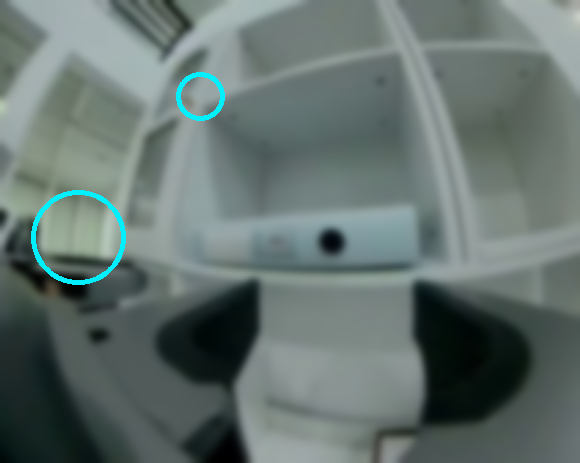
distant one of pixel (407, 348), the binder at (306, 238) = pixel (407, 348)
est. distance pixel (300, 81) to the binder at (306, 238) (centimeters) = 27.0
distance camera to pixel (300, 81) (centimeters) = 27.0
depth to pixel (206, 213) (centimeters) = 38.5
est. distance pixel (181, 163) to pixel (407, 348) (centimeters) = 59.3
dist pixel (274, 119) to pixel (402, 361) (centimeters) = 62.0
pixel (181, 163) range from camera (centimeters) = 32.7
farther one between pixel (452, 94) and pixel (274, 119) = pixel (274, 119)
